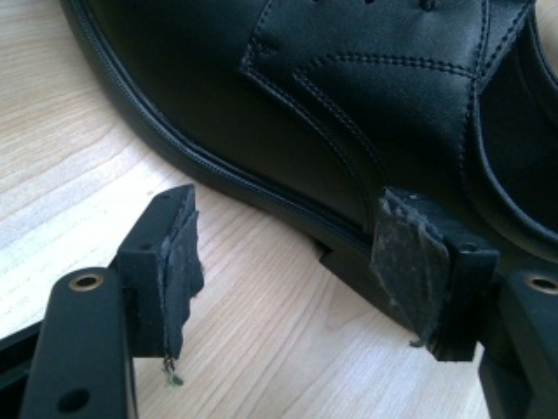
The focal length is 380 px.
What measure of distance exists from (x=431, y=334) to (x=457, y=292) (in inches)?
0.48

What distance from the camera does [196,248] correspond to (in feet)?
0.324

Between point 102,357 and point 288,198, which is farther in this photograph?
point 288,198

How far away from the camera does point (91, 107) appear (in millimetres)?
161

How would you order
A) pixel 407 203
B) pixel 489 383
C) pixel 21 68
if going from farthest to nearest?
pixel 21 68 → pixel 407 203 → pixel 489 383

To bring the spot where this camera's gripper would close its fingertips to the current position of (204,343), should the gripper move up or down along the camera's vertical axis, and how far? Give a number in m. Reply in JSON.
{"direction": "down", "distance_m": 0.044}

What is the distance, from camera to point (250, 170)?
15.5 cm

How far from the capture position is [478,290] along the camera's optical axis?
7.5cm

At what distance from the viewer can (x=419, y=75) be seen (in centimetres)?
11.4

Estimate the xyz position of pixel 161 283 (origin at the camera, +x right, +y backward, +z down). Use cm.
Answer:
(-2.3, -7.3, 1.5)

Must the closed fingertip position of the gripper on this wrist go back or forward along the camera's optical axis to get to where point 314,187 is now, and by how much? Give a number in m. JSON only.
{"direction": "forward", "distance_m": 0.031}

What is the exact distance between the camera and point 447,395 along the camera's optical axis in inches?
7.06

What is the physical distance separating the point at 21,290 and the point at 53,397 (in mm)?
99

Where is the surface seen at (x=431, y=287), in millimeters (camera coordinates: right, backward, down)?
(32, -82, 16)

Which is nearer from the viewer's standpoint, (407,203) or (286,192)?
(407,203)

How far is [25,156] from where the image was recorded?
0.141m

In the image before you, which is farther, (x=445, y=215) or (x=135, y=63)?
(x=135, y=63)

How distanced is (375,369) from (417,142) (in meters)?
0.105

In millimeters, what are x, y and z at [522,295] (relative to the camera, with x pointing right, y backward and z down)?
(41, -66, 14)

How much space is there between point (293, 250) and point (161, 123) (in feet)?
0.266

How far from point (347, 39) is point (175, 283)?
9.1 cm

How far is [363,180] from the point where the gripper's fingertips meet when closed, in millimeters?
38

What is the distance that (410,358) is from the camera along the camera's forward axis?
17.9 cm

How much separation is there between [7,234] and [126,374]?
0.363ft

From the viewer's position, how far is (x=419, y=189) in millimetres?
115

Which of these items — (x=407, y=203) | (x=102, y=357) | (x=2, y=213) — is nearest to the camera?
(x=102, y=357)

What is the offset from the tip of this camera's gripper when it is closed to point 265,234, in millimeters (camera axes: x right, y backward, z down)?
(-7, -59, 4)
